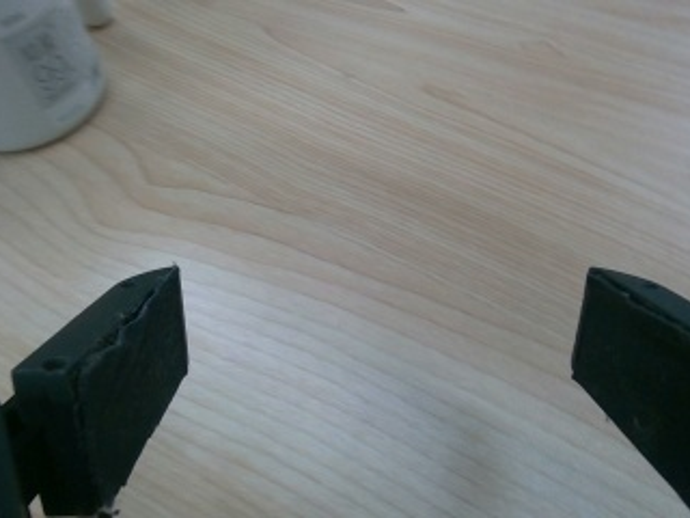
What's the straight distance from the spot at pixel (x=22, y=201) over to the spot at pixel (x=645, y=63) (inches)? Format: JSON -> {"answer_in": 11.3}
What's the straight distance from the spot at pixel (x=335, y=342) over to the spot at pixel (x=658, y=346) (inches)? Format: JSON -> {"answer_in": 3.7}
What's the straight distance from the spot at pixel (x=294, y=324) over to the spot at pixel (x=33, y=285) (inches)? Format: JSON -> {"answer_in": 3.6}
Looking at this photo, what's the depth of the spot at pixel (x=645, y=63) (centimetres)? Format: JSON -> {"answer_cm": 22.9}
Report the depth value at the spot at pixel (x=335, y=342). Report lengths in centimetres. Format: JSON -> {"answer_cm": 15.0}
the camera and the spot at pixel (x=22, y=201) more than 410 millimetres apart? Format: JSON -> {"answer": false}
